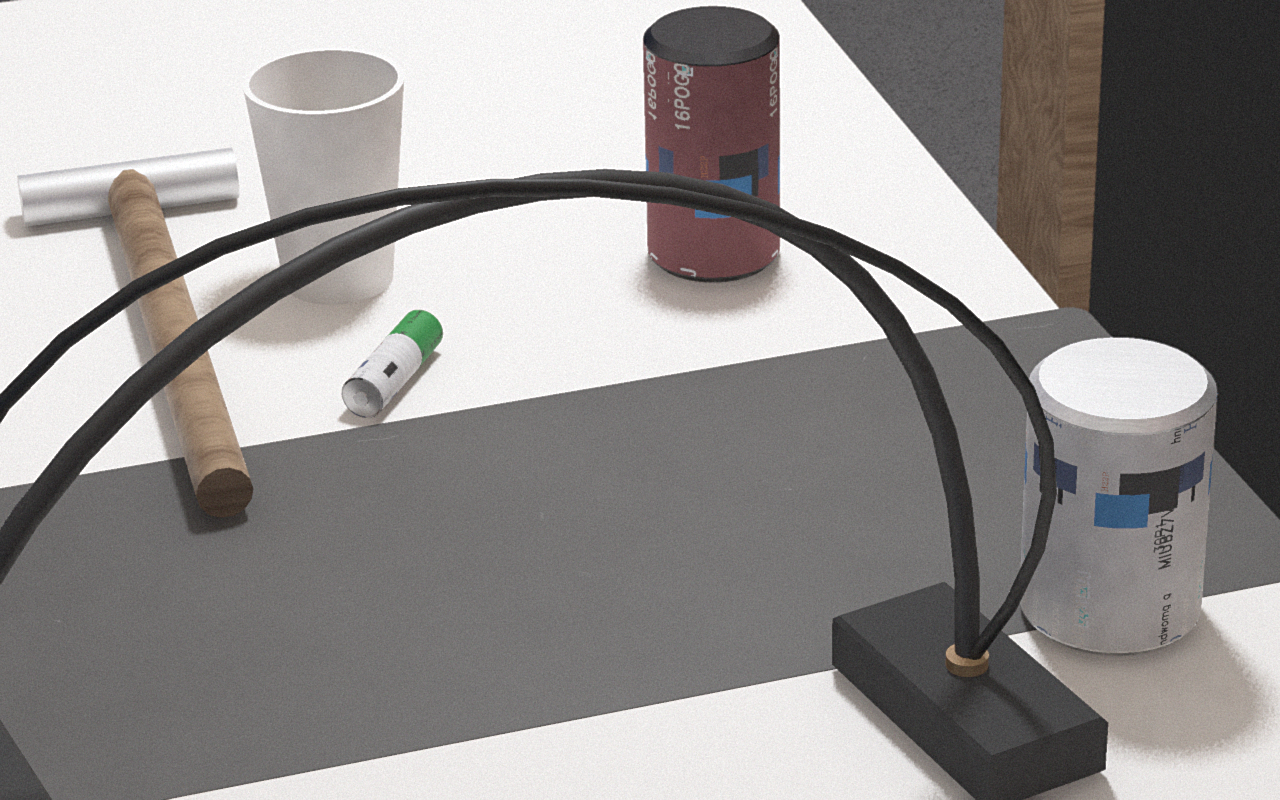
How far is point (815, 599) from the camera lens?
4.515 ft

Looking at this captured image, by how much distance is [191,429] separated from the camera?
4.803 ft

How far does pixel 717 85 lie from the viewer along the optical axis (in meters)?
1.570

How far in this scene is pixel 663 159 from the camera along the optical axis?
1600 millimetres

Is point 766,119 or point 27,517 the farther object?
point 766,119

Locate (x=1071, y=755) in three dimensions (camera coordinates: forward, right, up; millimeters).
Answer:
(1252, 163, -134)

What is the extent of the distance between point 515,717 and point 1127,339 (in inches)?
11.38

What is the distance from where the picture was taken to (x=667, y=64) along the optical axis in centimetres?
157.3

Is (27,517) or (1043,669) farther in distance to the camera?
(1043,669)

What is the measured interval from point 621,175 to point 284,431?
0.389 m

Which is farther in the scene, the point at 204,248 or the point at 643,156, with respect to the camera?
the point at 643,156

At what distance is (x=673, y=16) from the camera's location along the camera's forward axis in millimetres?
1605

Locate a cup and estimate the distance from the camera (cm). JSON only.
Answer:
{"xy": [328, 153], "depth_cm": 156.5}

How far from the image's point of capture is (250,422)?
1516 mm

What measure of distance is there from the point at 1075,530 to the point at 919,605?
6.9cm

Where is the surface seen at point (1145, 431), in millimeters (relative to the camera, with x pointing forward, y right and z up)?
(1280, 195, -12)

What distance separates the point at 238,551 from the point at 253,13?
59.3 centimetres

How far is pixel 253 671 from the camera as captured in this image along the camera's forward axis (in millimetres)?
1339
